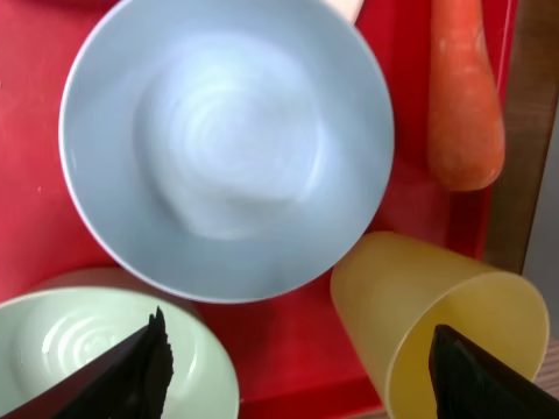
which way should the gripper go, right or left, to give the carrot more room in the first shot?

Left.

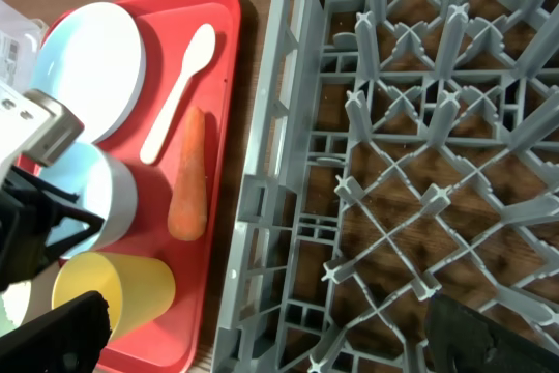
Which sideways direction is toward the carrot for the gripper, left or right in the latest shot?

Left.

